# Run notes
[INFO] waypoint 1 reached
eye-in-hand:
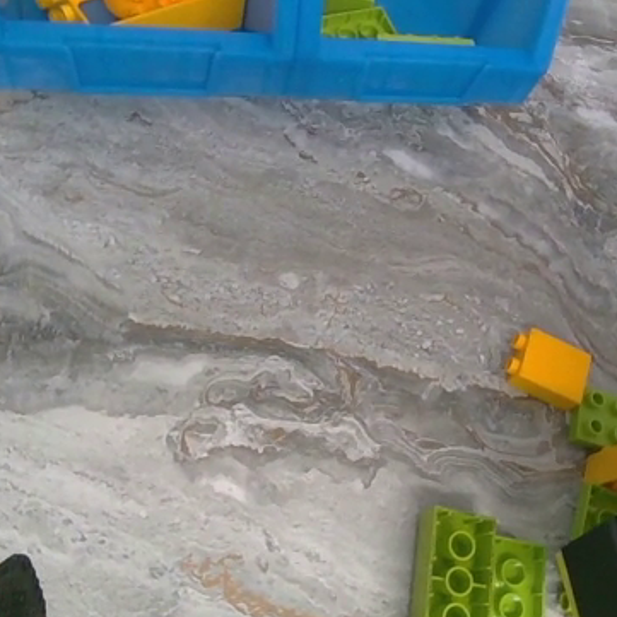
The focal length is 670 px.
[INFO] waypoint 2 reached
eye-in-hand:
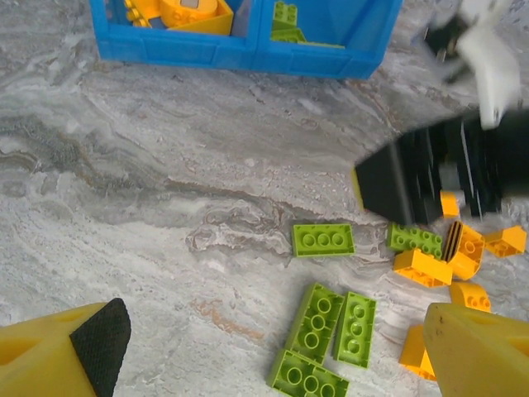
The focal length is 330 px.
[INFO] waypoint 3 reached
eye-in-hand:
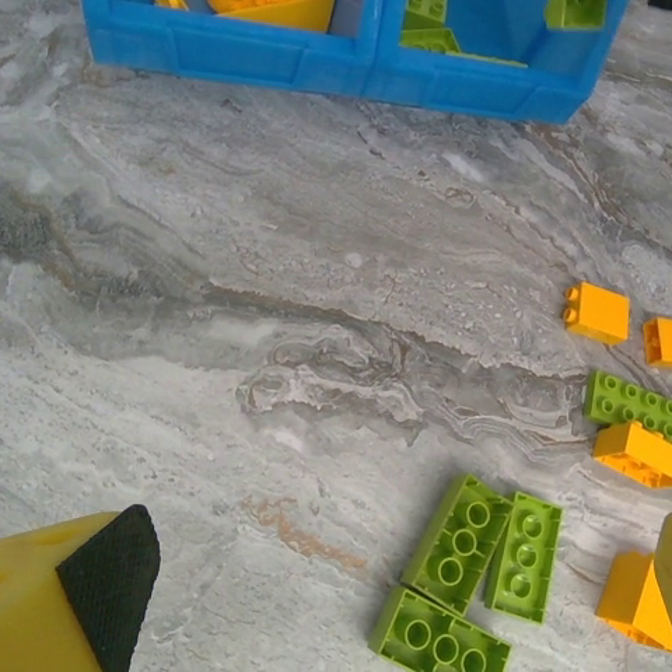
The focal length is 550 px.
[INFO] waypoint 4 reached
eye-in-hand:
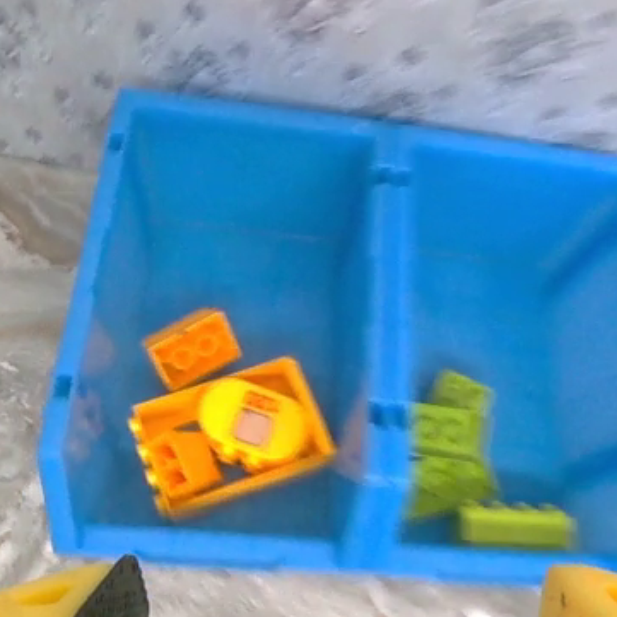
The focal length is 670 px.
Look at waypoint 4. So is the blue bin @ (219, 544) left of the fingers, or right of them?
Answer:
Left
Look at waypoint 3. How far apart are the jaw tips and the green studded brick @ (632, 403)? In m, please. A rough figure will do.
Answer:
0.30 m
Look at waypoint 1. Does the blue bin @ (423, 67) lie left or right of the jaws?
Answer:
Right
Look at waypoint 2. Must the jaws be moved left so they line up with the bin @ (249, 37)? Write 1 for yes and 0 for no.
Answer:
1
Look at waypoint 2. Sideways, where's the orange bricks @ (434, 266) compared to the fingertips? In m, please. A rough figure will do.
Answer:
Right: 0.17 m
